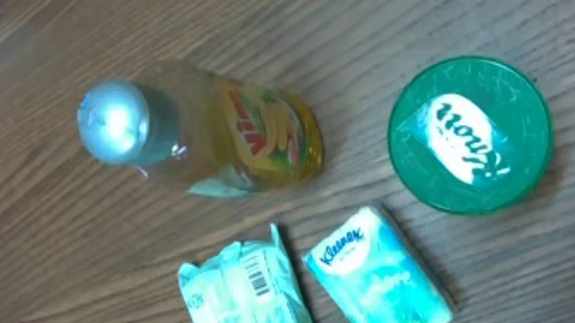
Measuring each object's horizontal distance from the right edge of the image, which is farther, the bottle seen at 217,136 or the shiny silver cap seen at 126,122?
the shiny silver cap
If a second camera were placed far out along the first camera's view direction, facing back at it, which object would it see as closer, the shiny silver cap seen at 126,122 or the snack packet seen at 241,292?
the snack packet
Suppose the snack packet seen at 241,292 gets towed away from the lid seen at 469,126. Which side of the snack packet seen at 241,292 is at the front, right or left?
left
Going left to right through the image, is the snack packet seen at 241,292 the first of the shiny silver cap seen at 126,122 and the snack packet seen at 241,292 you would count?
no
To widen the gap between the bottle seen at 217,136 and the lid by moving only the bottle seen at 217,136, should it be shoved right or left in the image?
left
